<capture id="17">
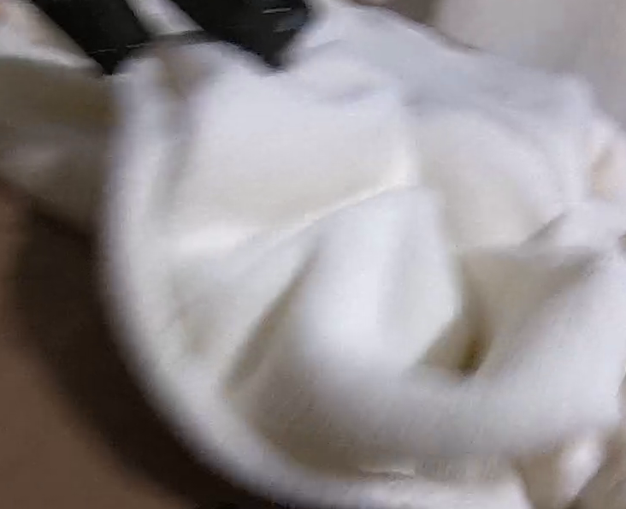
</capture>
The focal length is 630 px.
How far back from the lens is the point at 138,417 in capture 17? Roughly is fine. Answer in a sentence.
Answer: From where the picture was taken, the point at 138,417 in capture 17 is about 19 cm away.
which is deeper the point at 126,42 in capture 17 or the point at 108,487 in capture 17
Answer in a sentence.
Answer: As for the point at 126,42 in capture 17 and the point at 108,487 in capture 17, the farther away is the point at 126,42 in capture 17.
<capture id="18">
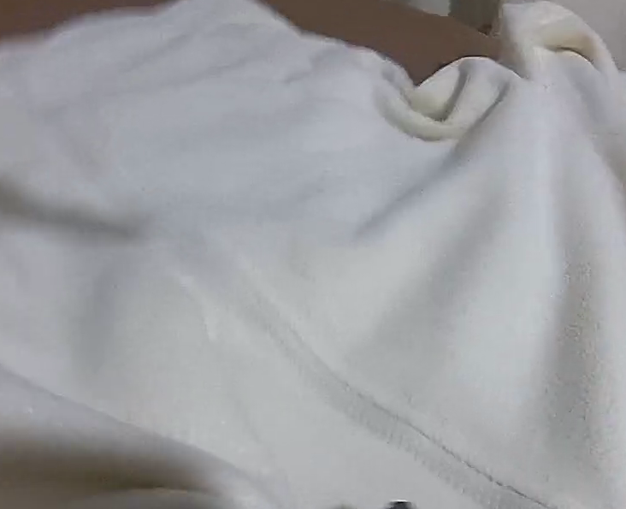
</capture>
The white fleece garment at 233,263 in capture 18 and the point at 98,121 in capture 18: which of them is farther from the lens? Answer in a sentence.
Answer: When the white fleece garment at 233,263 in capture 18 and the point at 98,121 in capture 18 are compared by camera distance, the farther is the point at 98,121 in capture 18.
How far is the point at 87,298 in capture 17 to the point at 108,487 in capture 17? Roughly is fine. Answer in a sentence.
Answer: distance from the point at 87,298 in capture 17 to the point at 108,487 in capture 17 is roughly 8 cm
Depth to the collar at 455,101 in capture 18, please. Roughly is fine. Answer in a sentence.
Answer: By my estimate, the collar at 455,101 in capture 18 is 35 cm from the camera.
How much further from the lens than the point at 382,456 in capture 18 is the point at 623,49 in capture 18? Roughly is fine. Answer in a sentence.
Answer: With the point at 382,456 in capture 18 set to zero depth, the point at 623,49 in capture 18 sits at 61 cm.
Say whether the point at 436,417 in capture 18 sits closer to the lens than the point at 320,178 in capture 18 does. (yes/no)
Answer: yes
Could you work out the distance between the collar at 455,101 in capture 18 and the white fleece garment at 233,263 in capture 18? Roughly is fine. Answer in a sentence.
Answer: The actual distance between the collar at 455,101 in capture 18 and the white fleece garment at 233,263 in capture 18 is close to 18 cm.
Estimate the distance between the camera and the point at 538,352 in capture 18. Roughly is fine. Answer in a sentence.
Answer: From the lens, the point at 538,352 in capture 18 is about 22 cm away.
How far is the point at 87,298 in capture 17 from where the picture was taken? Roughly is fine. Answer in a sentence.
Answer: From where the picture was taken, the point at 87,298 in capture 17 is about 23 cm away.
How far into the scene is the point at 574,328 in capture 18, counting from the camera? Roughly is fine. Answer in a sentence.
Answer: The point at 574,328 in capture 18 has a depth from the camera of 22 cm.
